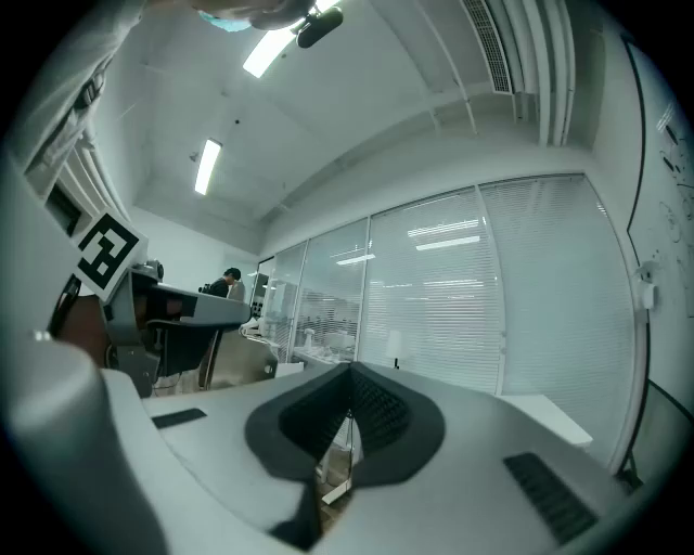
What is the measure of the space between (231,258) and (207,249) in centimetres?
58.9

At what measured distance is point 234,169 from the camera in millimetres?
2316

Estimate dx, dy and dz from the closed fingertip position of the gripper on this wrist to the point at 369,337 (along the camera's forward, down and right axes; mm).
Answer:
(1315, 476, 199)

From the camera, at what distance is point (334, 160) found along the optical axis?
236.4 centimetres

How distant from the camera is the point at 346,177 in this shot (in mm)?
2437

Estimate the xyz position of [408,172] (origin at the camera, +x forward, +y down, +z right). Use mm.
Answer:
(1657, -1249, 708)

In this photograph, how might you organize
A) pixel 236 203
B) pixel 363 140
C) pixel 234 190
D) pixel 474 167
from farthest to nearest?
1. pixel 236 203
2. pixel 234 190
3. pixel 363 140
4. pixel 474 167

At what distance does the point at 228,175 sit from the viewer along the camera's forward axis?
2.413 m

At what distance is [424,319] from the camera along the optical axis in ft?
3.836

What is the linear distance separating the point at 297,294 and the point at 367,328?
1.268 meters

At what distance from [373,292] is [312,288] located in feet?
3.015

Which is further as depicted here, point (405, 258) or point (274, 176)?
point (274, 176)

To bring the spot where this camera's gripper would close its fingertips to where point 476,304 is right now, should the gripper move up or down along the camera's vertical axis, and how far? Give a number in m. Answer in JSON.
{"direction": "down", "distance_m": 0.119}

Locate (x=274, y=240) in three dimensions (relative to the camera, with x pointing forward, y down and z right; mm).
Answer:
(3524, -901, -1679)

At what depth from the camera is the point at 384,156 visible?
2.007 meters

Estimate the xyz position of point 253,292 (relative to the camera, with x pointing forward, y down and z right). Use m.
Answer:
(3.506, 0.302, -2.213)

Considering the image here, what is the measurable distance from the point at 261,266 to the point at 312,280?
221.2 cm

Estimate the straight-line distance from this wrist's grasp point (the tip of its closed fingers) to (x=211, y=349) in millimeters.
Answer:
156

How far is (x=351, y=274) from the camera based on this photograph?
175.9cm

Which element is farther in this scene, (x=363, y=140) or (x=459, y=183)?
(x=363, y=140)

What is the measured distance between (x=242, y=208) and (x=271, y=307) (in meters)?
2.650

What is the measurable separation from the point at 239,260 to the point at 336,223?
282.5 centimetres

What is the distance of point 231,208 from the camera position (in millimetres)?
3375

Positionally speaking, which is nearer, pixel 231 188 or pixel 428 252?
pixel 428 252

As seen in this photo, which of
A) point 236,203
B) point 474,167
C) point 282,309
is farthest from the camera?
point 236,203

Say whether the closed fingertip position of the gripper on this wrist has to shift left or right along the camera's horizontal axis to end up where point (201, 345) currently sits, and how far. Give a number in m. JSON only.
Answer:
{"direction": "left", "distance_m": 0.154}

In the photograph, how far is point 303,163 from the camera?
89.60 inches
